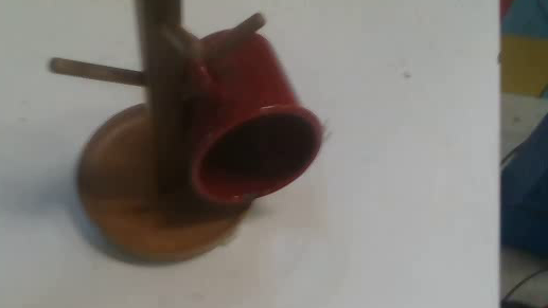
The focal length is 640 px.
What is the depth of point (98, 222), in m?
0.505
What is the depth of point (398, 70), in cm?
60.1
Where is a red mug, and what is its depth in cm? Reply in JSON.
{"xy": [254, 139], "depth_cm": 51.0}
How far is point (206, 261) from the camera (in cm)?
51.4
